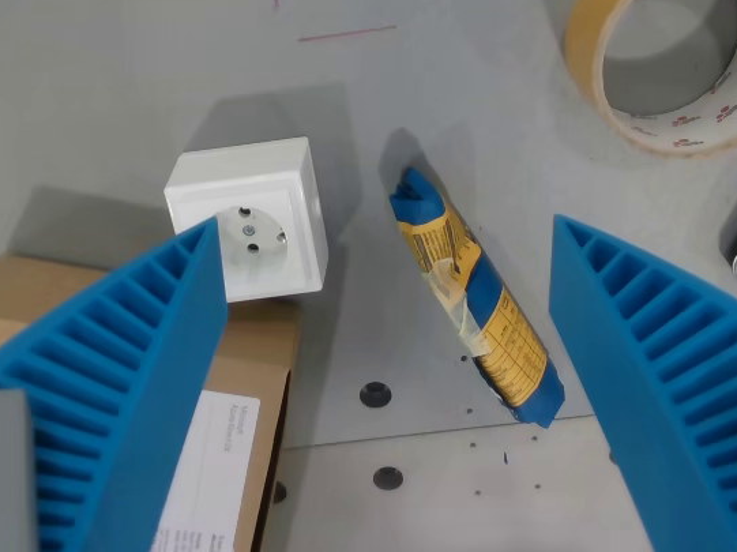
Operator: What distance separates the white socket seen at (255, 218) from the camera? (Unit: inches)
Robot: Close to 14.9 inches.
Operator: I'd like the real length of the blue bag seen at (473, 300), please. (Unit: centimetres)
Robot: Estimated 15.1 centimetres.
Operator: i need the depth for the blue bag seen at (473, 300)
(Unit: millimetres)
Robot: Estimated at 405 millimetres.
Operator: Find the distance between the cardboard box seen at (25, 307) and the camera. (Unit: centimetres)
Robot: It's 38.3 centimetres away.
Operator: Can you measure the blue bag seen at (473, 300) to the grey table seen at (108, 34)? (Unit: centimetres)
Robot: Estimated: 21.1 centimetres.
